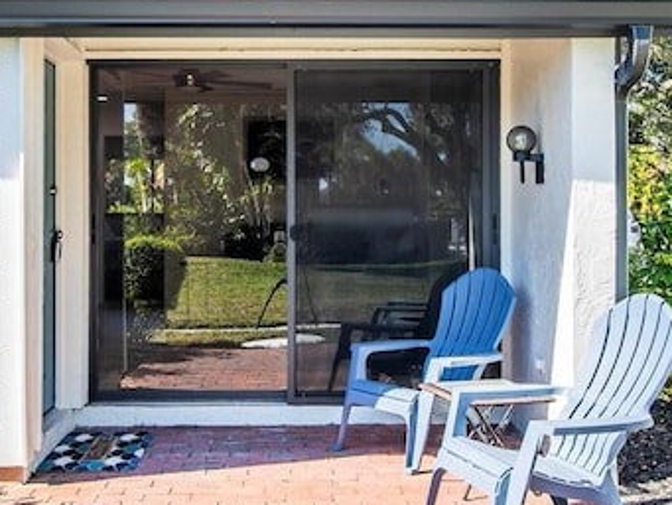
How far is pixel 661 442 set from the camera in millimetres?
5271

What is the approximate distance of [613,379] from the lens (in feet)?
13.3

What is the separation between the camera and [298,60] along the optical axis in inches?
219

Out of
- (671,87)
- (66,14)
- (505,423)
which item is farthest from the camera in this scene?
(671,87)

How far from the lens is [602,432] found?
3.57 meters

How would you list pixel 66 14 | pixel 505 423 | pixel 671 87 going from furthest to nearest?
pixel 671 87 > pixel 505 423 > pixel 66 14

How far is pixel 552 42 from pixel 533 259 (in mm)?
1266

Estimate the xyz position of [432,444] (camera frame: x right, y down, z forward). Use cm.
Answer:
(56, 112, 530)

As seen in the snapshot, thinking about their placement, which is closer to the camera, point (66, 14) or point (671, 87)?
point (66, 14)

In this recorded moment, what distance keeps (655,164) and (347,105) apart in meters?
2.06

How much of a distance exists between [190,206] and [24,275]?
1468mm

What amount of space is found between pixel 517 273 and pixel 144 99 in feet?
8.64

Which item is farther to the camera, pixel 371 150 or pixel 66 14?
pixel 371 150

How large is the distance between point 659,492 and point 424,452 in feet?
4.13

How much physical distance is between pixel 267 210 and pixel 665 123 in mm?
15083

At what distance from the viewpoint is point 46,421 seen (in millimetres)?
5140

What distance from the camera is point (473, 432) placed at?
5100mm

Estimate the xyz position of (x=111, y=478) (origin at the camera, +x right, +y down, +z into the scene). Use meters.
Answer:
(-1.16, 1.16, 4.61)

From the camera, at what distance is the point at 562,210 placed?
472cm

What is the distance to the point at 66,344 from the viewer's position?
5613mm

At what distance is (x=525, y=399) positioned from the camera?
4156 millimetres

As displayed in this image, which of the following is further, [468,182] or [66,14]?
[468,182]

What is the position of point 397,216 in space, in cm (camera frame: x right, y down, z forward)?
(39, -24, 568)
